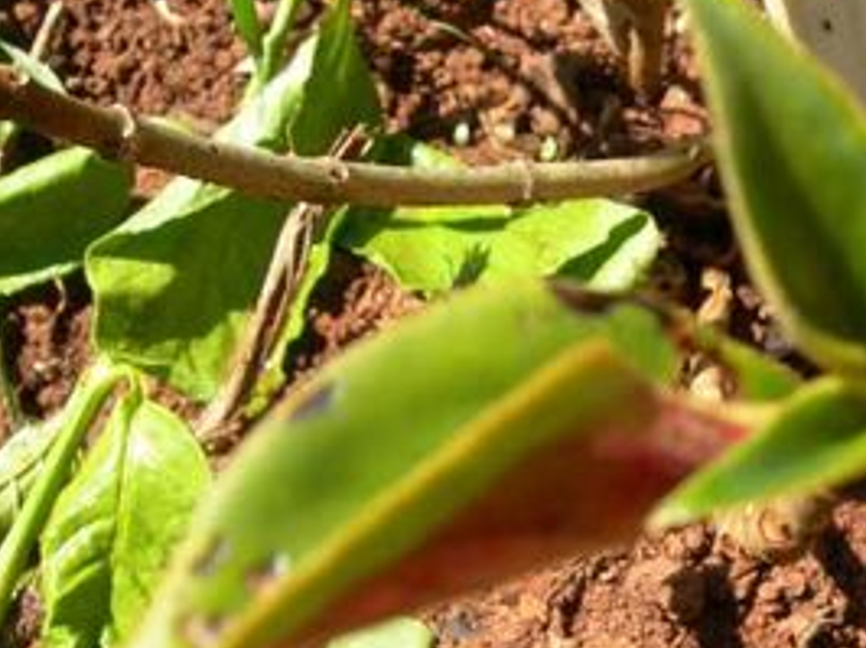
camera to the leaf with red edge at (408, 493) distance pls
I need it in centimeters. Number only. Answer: 27.9
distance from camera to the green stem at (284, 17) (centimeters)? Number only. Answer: 53.2
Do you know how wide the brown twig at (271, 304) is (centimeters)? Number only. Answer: 0.5
